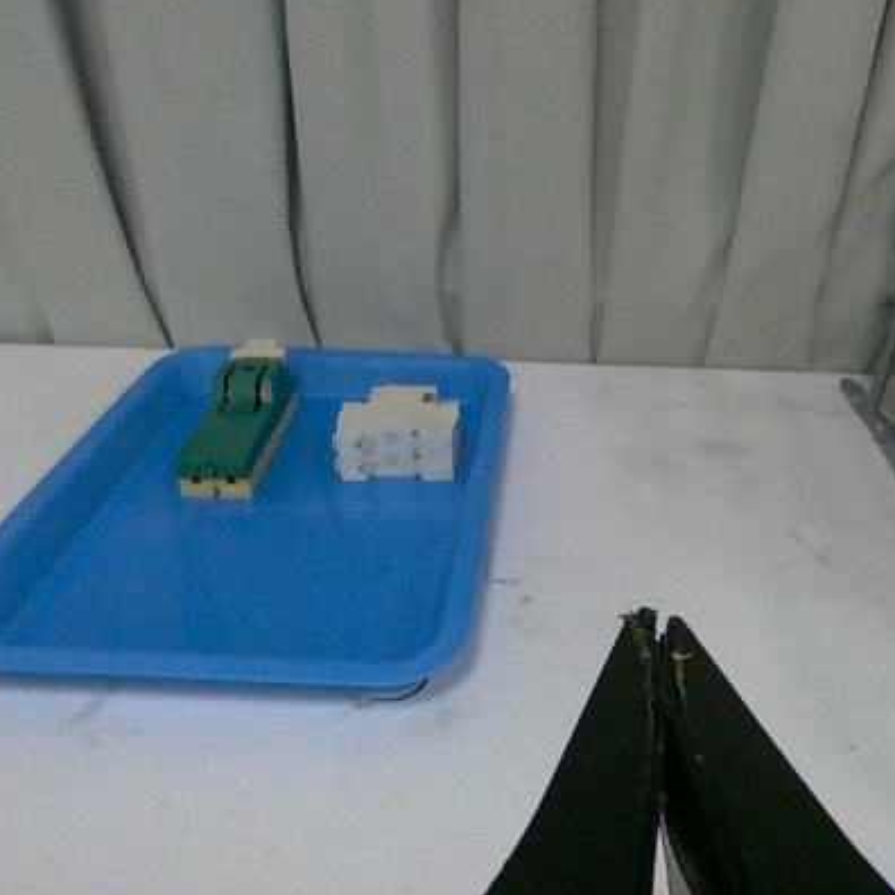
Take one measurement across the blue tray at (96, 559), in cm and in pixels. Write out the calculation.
Actual size ≈ 25.5 cm
Edge pixels: (20, 504), (487, 526)
Size in the image = sqrt((487 - 20)^2 + (526 - 504)^2) = 468 px
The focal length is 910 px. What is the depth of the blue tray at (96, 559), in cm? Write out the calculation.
Distance = focal length * actual size / size in the image = 910 * 25.5 / 468 = 49.6 cm
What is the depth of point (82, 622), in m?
0.465
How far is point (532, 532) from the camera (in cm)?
54.2
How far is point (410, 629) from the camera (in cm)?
46.6
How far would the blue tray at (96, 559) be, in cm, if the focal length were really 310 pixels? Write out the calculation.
Distance = focal length * actual size / size in the image = 310 * 25.5 / 468 = 16.9 cm
